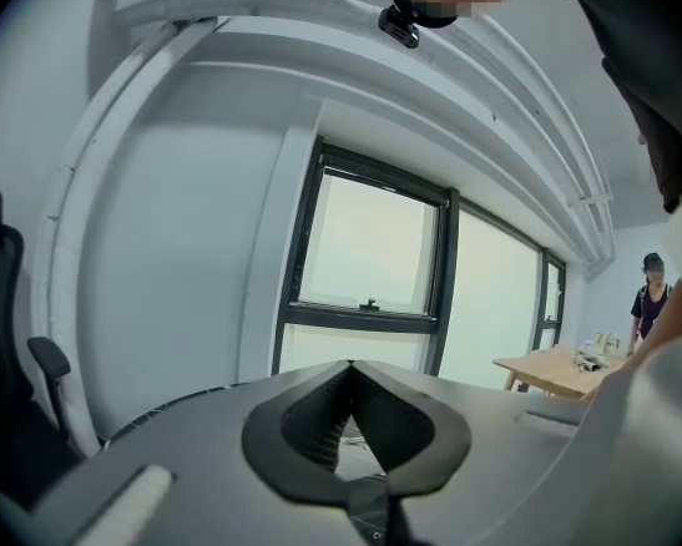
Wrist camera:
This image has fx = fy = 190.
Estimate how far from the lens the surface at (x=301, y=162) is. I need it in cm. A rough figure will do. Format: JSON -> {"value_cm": 58}
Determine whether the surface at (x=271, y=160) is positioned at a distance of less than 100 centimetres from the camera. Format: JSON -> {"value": true}
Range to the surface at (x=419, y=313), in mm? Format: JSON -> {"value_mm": 1087}
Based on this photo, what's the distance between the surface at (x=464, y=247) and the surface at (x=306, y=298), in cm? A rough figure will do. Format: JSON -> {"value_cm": 112}
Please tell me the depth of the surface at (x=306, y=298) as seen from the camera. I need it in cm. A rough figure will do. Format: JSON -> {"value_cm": 95}
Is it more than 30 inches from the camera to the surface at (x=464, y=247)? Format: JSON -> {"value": true}
